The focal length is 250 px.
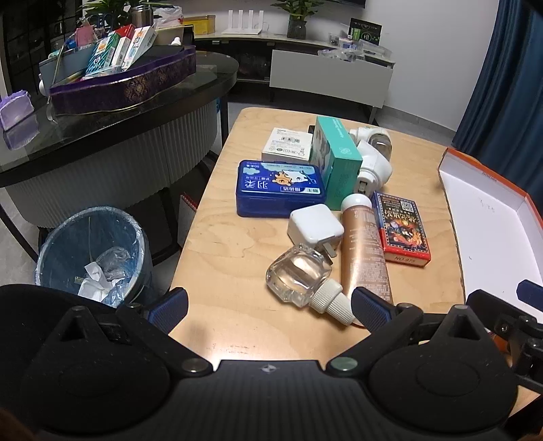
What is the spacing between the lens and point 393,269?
0.233m

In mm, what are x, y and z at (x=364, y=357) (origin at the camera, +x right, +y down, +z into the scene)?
(27, 36, 62)

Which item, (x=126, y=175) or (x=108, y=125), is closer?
(x=108, y=125)

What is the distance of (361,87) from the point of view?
106.7cm

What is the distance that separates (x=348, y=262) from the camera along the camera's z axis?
0.702 ft

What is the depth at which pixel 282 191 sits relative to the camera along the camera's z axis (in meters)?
0.245

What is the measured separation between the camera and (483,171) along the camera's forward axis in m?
0.338

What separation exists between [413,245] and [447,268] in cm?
6.4

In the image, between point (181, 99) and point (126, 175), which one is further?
point (126, 175)

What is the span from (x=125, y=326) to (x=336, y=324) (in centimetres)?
16.3

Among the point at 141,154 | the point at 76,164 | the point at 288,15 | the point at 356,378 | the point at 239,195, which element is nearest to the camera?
the point at 356,378

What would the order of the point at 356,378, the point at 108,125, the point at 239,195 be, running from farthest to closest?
the point at 108,125, the point at 239,195, the point at 356,378

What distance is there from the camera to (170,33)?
1.407 ft

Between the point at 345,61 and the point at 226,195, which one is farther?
the point at 345,61

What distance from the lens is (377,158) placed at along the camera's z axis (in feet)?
0.896

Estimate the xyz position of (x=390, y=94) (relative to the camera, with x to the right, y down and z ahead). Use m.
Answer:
(0.851, -0.972, 1.451)

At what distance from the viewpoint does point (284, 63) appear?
103.8 centimetres

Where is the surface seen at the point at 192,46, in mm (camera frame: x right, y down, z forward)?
(-162, -386, 404)

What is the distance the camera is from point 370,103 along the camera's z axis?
113.0 centimetres

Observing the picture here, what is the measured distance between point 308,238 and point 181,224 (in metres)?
0.470

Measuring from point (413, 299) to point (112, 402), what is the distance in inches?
9.67

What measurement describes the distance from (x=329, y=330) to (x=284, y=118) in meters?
0.376

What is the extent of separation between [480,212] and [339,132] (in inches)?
11.18
